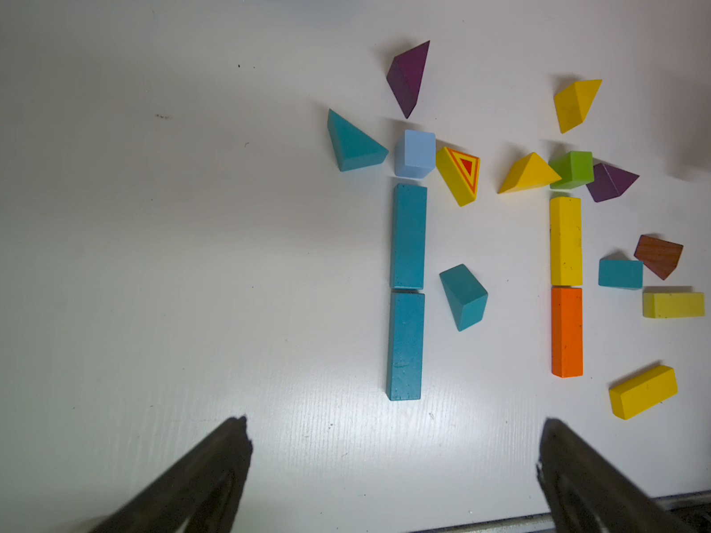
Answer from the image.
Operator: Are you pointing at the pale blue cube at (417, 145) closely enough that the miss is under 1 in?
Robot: no
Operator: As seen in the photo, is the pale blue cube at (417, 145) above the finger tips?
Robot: yes
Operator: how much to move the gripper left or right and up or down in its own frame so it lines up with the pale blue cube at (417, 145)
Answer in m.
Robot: right by 0.020, up by 0.059
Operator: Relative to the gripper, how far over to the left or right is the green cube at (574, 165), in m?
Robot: right by 0.187
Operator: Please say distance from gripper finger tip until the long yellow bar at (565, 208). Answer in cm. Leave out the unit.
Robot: 31.4
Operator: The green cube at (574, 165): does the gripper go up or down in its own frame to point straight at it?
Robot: up
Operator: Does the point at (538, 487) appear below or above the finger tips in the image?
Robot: below
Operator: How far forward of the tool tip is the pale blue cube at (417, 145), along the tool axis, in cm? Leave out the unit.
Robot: 21.4
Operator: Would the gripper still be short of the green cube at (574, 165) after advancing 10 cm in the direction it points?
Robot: yes
